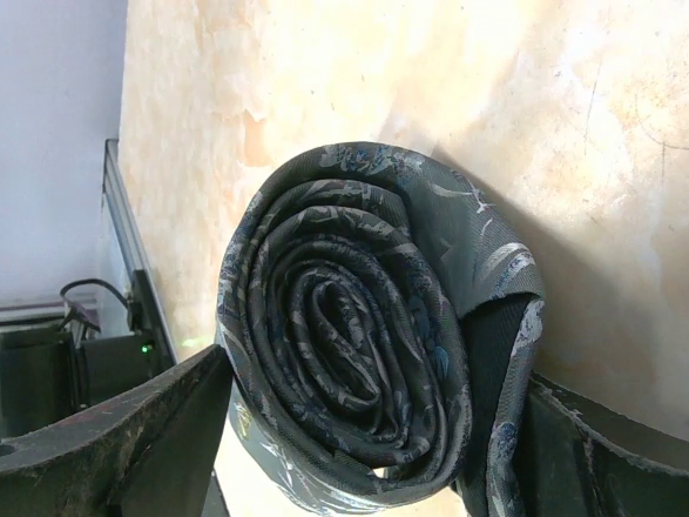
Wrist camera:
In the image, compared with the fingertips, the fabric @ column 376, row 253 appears higher.
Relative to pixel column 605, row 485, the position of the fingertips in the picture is higher.
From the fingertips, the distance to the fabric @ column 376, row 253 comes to 31 millimetres.
